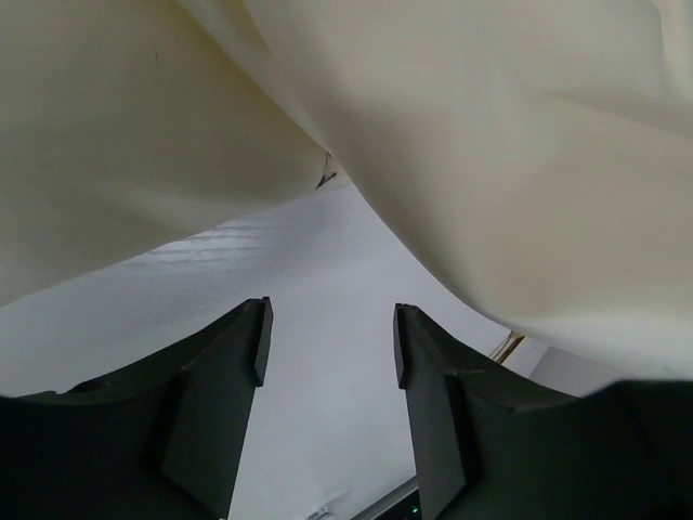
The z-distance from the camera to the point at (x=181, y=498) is 81 mm.
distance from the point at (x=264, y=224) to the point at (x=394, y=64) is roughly 75 mm
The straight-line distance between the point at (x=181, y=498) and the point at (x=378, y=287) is 170 mm.
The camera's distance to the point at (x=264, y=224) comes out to 165 mm.
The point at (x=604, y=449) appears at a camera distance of 37 mm.
